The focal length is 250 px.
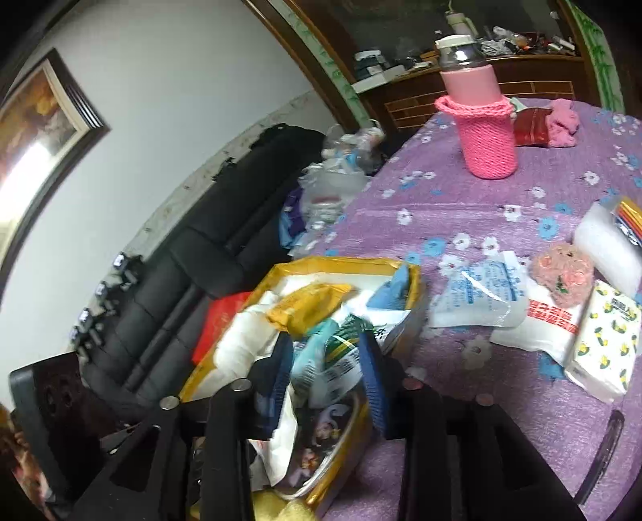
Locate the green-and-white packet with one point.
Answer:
[340, 357]

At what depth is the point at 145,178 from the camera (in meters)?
0.95

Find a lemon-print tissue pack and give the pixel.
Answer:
(606, 340)

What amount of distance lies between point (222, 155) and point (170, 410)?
1.39 meters

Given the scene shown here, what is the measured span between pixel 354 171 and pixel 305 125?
2.348 ft

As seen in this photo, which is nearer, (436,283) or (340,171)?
(436,283)

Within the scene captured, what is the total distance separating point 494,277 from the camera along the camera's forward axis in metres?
0.17

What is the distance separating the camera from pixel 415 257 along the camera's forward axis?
0.27 m

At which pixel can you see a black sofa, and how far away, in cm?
(200, 261), 95.4 cm

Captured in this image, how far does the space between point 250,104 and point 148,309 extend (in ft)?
4.04

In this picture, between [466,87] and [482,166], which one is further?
[482,166]

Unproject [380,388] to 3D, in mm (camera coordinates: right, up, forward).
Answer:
(20, -40, 80)

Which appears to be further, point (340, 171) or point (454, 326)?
point (340, 171)

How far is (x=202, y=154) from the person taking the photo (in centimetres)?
110.5

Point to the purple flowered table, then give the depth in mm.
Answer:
(461,208), 280 mm

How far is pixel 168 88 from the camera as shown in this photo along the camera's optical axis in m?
0.87

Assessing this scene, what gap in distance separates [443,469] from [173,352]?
42.75 inches

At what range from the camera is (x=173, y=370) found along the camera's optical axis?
84.3 centimetres

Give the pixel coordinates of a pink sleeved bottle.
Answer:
(485, 132)

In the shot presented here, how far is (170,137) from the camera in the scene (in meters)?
0.98

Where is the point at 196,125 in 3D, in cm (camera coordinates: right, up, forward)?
(-67.8, 79.4, 104.4)

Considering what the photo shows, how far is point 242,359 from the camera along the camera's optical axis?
0.843ft

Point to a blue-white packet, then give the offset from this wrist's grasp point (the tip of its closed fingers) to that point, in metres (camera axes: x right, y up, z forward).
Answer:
[478, 296], offset (0.127, 0.018, 0.051)
